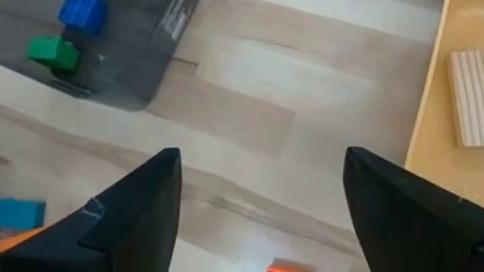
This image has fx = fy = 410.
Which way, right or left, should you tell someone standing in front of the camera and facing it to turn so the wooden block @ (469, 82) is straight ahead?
left

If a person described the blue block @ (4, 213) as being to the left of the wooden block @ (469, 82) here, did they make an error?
no

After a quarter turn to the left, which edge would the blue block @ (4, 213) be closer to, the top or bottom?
bottom

